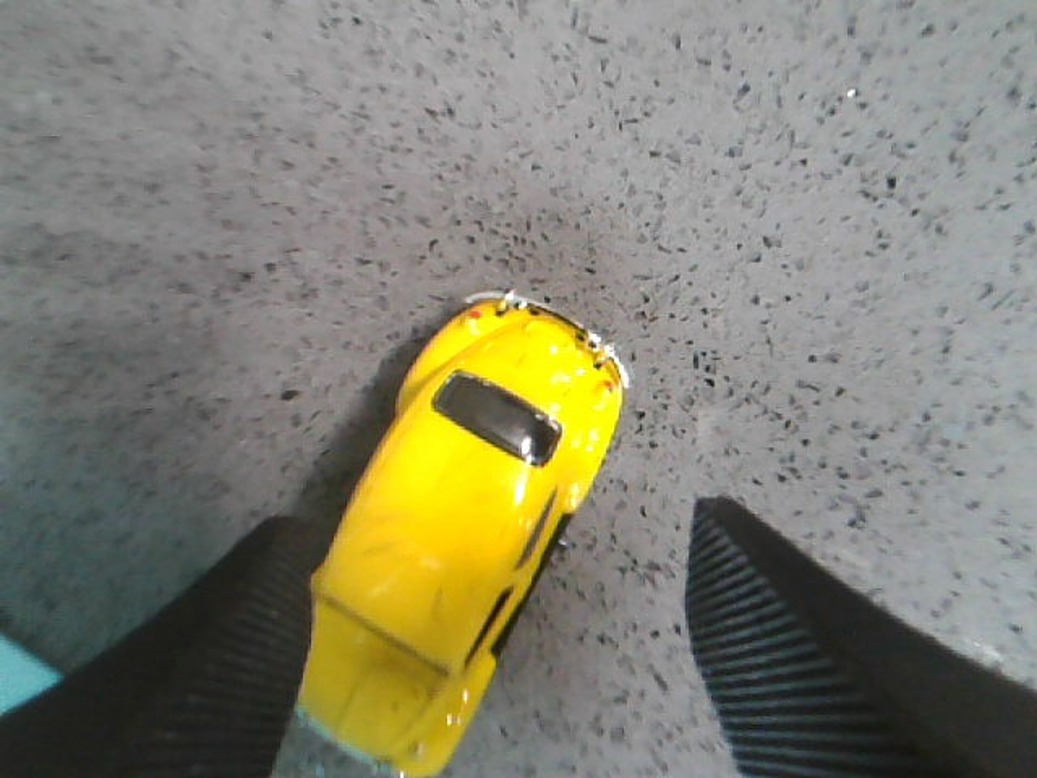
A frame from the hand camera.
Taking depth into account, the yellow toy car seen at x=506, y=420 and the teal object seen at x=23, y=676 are 15.9 centimetres apart.
